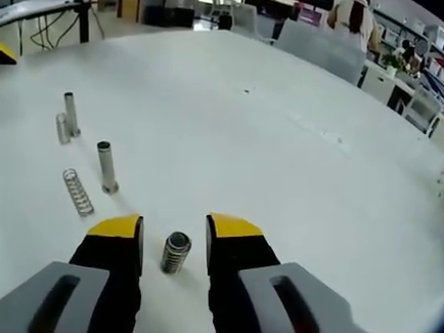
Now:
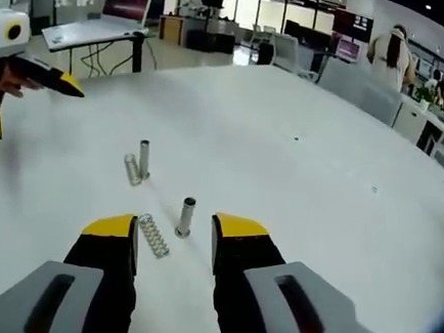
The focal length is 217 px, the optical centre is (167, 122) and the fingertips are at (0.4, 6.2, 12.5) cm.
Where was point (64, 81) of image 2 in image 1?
out of view
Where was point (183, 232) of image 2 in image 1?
[110, 186]
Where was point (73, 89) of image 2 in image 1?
[6, 57]
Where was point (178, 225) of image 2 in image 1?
[104, 180]
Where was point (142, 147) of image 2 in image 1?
[67, 100]
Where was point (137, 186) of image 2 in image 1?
[67, 145]
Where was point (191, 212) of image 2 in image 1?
[111, 159]
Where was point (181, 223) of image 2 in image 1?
[105, 176]
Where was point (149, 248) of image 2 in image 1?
[74, 207]
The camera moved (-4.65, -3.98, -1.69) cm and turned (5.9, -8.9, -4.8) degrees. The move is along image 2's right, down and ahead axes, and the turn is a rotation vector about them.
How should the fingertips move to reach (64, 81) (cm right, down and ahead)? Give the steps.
Match in image 1: out of view, so can't triangulate
Depth ≈ 29.6 cm
Right of the camera ≈ -15.3 cm
Down from the camera ≈ -6.1 cm
From the fingertips = (right, down, depth) - fingertips = (-15.3, -6.1, 29.6) - (0.4, 6.2, 12.5) = (-15.7, -12.3, 17.1) cm
Would closing now pinch that exact spot? no
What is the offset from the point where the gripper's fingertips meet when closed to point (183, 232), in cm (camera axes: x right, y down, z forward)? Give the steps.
Match in image 1: (110, 186)
Lens distortion: too large to triangulate
Depth ≈ 21.0 cm
Right of the camera ≈ 1.7 cm
Down from the camera ≈ 11.7 cm
From the fingertips = (right, down, depth) - fingertips = (1.7, 11.7, 21.0) - (0.4, 6.2, 12.5) = (1.3, 5.5, 8.5) cm
Would closing now pinch that exact spot? no
